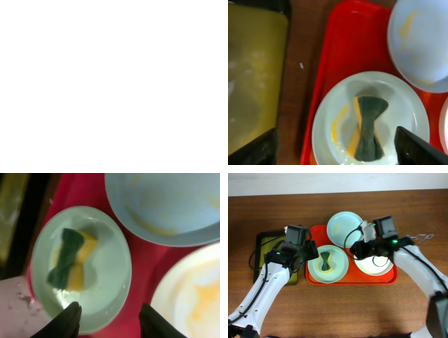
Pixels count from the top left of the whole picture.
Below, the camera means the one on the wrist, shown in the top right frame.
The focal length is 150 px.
the sponge @ x=367, y=128 side-to-side offset = right by 4.3 cm
gripper advance to level with the sponge @ x=367, y=128 = 9.4 cm
